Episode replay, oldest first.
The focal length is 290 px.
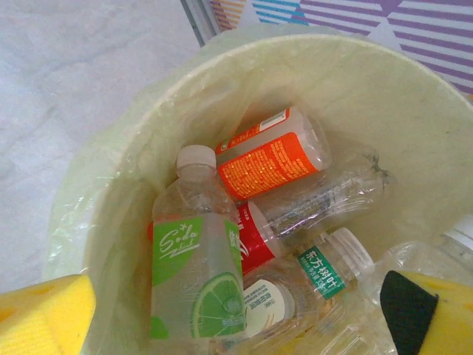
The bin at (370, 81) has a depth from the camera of 19.8 centimeters.
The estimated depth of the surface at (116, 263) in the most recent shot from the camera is 15.6 centimeters.
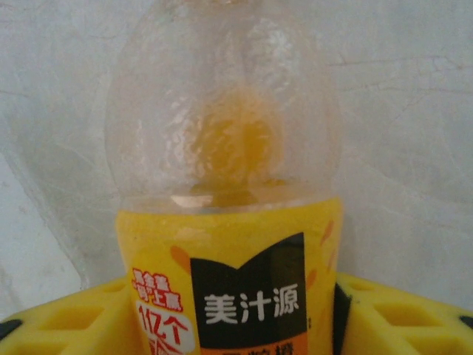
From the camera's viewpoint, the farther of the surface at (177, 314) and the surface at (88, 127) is the surface at (88, 127).
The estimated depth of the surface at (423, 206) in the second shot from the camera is 10.7 centimeters.
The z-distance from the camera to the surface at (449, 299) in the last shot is 10.8 centimeters.
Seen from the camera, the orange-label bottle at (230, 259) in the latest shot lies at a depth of 5.9 centimeters.
